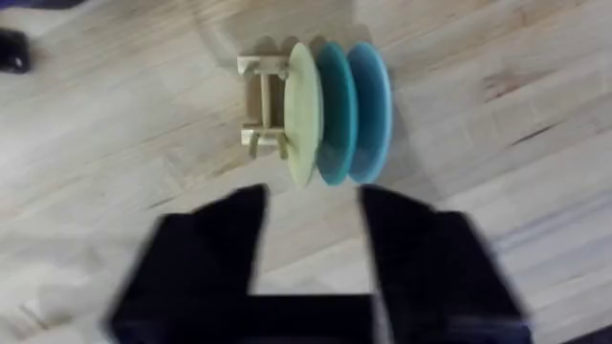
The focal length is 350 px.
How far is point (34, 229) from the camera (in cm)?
37.2
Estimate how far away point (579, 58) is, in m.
0.350
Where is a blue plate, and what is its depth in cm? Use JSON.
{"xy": [337, 148], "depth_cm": 26.2}
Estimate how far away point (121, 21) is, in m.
0.303
